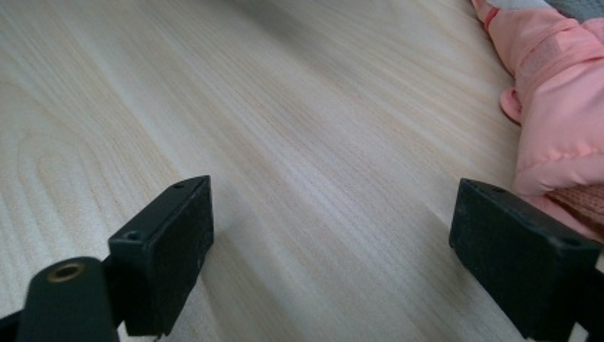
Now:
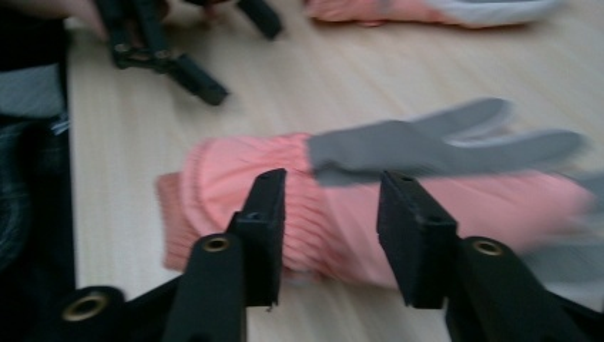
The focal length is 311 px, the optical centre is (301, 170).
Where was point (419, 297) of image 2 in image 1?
on the gripper
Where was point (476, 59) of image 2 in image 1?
out of view
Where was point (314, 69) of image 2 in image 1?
out of view
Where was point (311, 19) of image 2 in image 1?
out of view
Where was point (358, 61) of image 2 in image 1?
out of view
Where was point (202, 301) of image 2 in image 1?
on the gripper
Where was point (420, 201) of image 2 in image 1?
on the gripper
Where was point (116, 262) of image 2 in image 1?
out of view
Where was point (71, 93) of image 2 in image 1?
out of view
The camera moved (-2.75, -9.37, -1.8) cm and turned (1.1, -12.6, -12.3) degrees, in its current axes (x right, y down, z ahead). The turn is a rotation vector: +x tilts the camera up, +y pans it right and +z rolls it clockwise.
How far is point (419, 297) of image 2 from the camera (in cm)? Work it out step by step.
Match in image 1: it moves with the camera, so can't triangulate
Depth by eye: about 7.4 cm
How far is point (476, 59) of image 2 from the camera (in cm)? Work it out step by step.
Match in image 1: out of view, so can't triangulate
Depth by eye: about 23.2 cm
